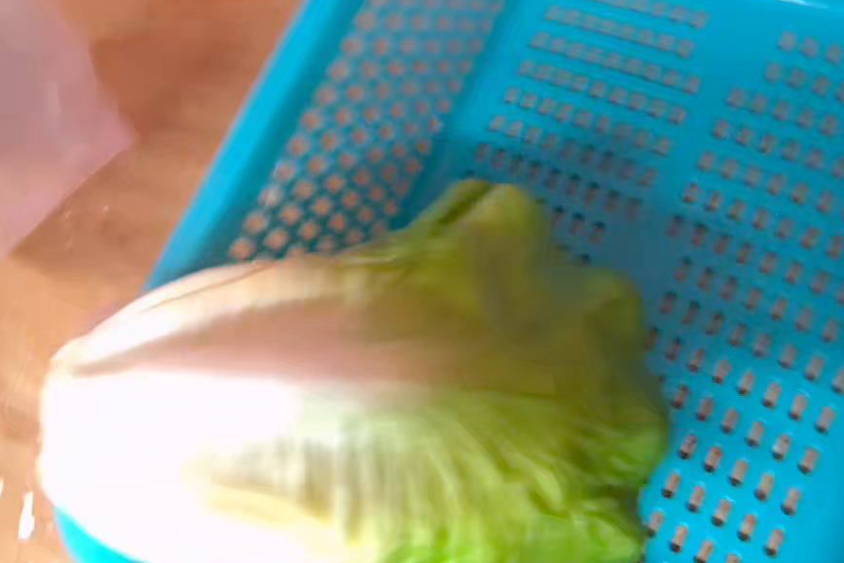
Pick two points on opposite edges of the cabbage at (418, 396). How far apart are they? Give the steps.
True size ≈ 17.8 cm
Opposite edges: (91, 332), (664, 445)
Size in the image = sqrt((664 - 91)^2 + (445 - 332)^2) = 584 px
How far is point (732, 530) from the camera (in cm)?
23.8
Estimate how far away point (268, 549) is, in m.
0.17
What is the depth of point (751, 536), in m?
0.23
